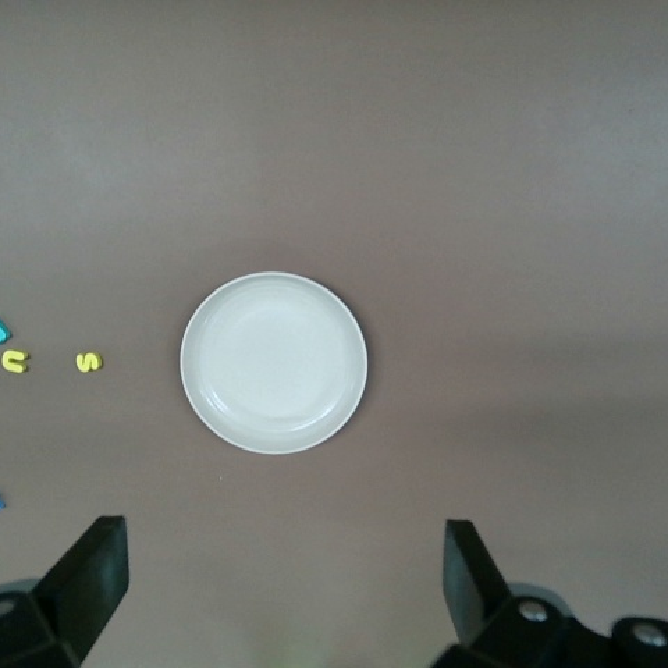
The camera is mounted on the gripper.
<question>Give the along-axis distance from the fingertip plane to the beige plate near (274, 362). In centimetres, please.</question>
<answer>42.9</answer>
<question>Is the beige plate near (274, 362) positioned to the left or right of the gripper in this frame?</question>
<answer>left</answer>
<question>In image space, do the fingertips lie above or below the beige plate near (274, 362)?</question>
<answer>below</answer>
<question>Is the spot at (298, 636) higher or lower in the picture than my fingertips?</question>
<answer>lower</answer>
